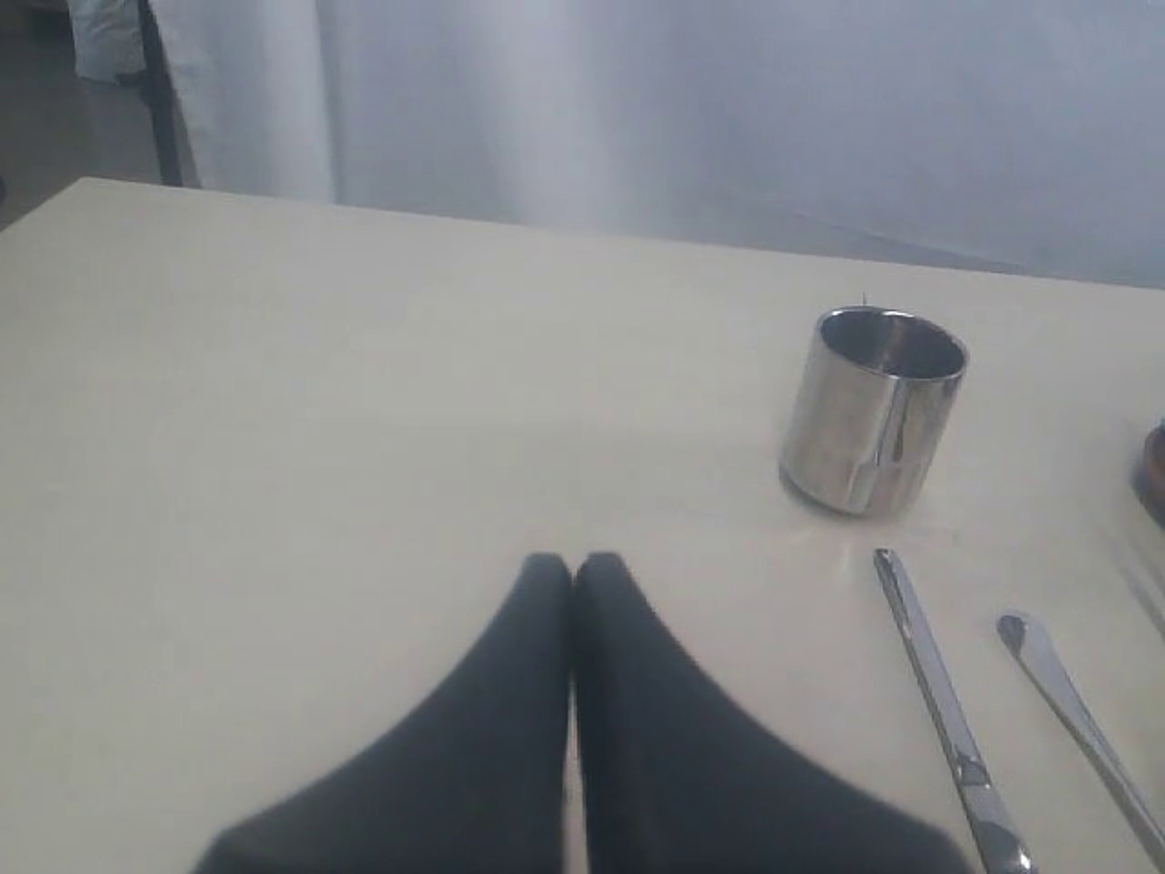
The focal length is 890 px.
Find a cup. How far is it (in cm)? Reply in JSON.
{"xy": [843, 456], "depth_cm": 39.7}
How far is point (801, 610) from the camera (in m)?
0.37
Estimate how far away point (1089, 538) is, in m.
0.43
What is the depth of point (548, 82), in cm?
84.3
